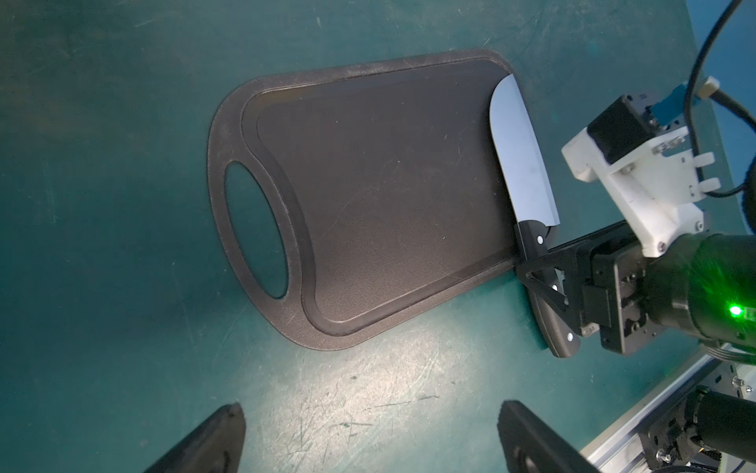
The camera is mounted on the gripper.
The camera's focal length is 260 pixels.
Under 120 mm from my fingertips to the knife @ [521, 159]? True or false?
False

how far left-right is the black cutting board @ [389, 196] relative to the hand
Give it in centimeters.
Right 1.3 cm

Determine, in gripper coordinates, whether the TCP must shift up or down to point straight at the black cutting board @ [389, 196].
Up

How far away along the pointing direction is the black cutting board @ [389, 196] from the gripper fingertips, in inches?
Approximately 6.1 in

